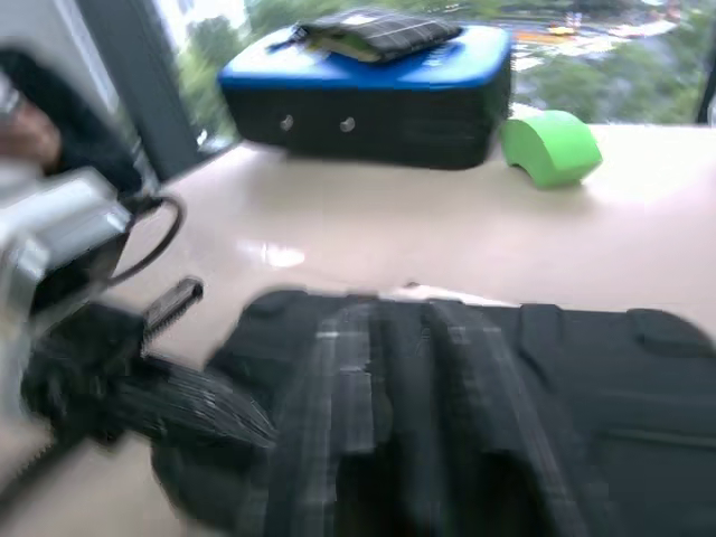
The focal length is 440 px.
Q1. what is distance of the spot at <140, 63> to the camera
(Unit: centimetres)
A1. 108.4 centimeters

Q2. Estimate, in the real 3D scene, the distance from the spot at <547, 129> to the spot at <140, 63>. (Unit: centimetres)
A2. 106.1 centimeters

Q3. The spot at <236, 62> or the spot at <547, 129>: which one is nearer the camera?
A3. The spot at <547, 129>

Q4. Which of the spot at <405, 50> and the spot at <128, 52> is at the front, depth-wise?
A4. The spot at <405, 50>

